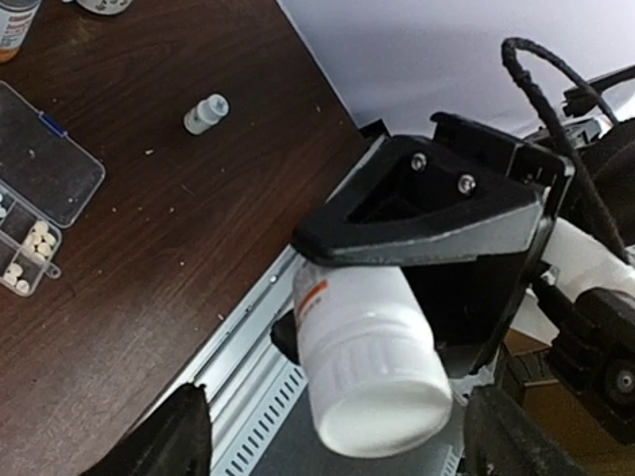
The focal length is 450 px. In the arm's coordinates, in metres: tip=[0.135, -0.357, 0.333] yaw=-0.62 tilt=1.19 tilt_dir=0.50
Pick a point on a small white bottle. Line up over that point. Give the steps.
Small white bottle: at (378, 380)
Where the gripper would land: (339, 410)
Offset right in the picture ≈ -0.007 m (measured parallel to the ground, though from here the point appears right of the landing spot)
Offset up in the picture ≈ 0.005 m
Picture right, in the arm's axes = (cos(yaw), sin(yaw)) = (cos(-0.62), sin(-0.62)) = (0.814, -0.581)
Picture up, in the arm's axes = (-sin(yaw), cos(yaw)) = (0.581, 0.814)
Move = offset right × picture right + offset up × picture up = -0.007 × (0.814, -0.581) + 0.005 × (0.581, 0.814) = (-0.003, 0.008) m
New position = tip + move = (0.135, -0.357) + (-0.003, 0.008) = (0.132, -0.349) m
Length of the move = √((-0.003)² + 0.008²) = 0.009 m
Lined up before moving (within 0.02 m)? 0.009 < 0.02, so yes
